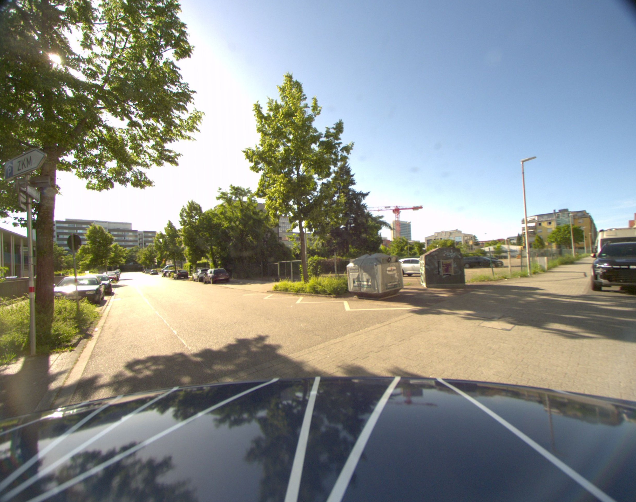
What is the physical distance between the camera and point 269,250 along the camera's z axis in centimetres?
3349

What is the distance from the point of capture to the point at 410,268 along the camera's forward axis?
67.2 feet

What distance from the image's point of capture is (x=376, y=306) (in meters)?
7.86

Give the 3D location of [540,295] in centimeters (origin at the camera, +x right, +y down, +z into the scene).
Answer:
(787, 157, 831)

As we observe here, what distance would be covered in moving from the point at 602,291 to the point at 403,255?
4958 cm

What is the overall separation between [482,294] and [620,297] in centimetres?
367

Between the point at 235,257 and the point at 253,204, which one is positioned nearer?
the point at 235,257

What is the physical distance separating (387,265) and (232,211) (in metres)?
25.3

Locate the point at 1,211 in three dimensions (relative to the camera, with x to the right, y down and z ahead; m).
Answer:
(-9.33, -1.15, 6.99)

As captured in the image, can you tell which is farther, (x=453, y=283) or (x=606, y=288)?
(x=453, y=283)

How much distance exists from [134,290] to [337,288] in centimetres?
1919

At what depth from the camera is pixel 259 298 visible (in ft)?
39.0

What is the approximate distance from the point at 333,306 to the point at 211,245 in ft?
85.4

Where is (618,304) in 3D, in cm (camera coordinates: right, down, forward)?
(846, 151, 662)

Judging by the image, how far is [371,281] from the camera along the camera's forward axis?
808 centimetres

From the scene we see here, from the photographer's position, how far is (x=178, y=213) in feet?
97.4

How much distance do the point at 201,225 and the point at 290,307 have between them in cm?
2558

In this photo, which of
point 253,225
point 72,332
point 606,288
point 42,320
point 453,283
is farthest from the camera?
point 253,225

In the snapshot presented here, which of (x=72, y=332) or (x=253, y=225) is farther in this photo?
(x=253, y=225)

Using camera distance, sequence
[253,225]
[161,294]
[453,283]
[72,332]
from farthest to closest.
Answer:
[253,225] > [161,294] > [453,283] > [72,332]

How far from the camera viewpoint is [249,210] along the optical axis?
3002 centimetres

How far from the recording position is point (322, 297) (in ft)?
33.5

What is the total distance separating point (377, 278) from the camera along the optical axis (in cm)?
792
